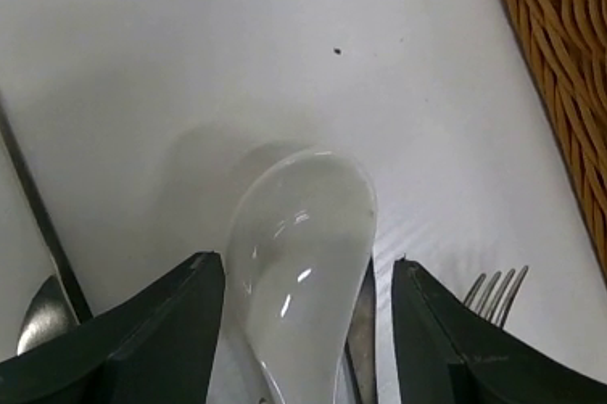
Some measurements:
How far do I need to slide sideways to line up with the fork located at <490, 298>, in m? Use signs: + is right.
+0.06
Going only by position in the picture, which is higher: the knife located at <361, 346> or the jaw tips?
the jaw tips
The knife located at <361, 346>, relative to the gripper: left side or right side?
right
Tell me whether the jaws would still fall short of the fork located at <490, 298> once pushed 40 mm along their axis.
nope
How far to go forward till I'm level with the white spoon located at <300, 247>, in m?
0.01
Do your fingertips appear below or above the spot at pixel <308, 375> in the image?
above
